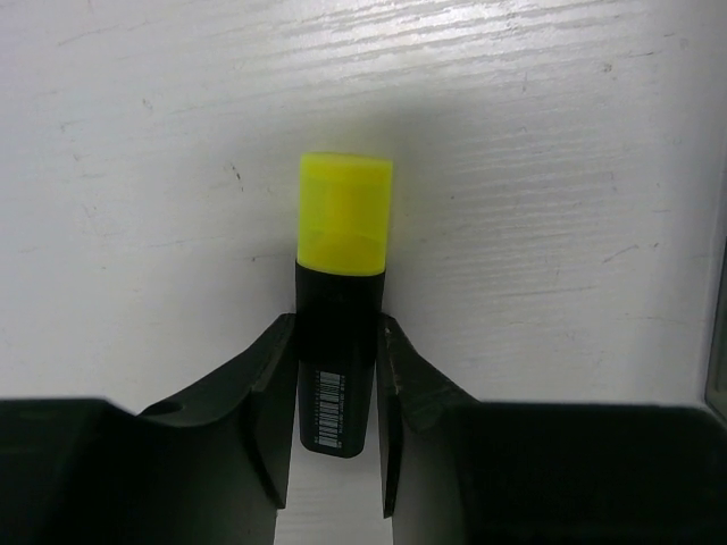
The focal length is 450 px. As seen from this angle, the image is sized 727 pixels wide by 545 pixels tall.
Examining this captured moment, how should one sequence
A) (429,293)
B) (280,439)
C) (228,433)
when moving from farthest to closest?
(429,293) > (280,439) > (228,433)

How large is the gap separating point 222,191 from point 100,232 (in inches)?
1.83

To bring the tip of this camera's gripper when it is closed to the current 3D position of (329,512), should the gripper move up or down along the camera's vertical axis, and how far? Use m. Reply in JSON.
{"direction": "down", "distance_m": 0.084}

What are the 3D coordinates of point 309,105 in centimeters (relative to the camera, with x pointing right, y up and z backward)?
(-1.3, 5.0, -12.9)

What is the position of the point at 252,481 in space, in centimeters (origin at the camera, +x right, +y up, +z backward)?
(-1.8, -3.6, -7.8)

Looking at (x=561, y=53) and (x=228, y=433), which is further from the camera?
(x=561, y=53)

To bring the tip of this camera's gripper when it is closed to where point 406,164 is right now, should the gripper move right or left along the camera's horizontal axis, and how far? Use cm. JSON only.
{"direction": "right", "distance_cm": 2.1}

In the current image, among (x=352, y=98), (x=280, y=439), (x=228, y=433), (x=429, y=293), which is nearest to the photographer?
(x=228, y=433)

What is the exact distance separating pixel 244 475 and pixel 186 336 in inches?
3.94

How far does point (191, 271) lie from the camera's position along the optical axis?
0.15 metres

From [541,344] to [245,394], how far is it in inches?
4.24

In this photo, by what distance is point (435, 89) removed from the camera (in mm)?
124

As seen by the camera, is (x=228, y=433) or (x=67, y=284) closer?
(x=228, y=433)

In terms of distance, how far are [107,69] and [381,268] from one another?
100 millimetres

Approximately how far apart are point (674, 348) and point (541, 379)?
0.143 ft

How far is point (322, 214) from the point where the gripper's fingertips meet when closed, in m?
0.04

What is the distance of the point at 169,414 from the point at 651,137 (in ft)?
0.45

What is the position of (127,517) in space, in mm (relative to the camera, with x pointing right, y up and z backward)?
(-22, -23, -42)

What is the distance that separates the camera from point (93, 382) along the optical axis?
174 millimetres

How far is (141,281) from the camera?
0.15 metres

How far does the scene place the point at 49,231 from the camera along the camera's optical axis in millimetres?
151

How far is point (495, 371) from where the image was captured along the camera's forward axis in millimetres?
156

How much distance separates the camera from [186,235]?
0.15m

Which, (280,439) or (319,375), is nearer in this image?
(280,439)

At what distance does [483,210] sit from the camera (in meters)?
0.14

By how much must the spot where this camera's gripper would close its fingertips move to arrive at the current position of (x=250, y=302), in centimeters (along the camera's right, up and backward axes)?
(-3.1, 0.8, -0.5)

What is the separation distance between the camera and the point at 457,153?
130 millimetres
